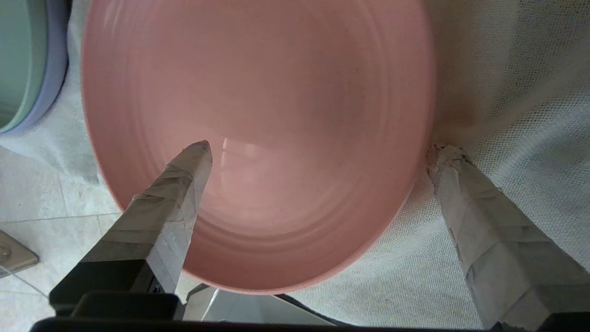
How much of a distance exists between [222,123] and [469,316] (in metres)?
0.153

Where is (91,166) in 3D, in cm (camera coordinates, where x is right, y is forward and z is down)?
(-16.8, 24.4, -0.2)

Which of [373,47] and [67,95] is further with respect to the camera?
[67,95]

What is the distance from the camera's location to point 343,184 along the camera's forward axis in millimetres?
135

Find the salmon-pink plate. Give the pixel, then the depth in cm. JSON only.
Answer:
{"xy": [258, 115], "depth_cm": 14.7}

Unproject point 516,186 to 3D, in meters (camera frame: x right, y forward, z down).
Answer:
(0.081, 0.108, 0.007)

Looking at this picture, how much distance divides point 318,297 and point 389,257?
5.7 centimetres

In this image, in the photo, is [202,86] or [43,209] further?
[43,209]

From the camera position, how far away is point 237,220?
0.163m

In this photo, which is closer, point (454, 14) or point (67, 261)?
point (454, 14)

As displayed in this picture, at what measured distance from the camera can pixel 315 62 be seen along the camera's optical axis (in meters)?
0.131

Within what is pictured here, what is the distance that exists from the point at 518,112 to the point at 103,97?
20.9 centimetres

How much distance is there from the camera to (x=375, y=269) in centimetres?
14.5

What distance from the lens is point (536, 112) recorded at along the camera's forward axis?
0.324 ft

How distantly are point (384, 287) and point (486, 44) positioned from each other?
0.115m

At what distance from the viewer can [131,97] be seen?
7.23 inches

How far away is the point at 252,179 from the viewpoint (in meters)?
0.155

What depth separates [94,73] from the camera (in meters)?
0.174
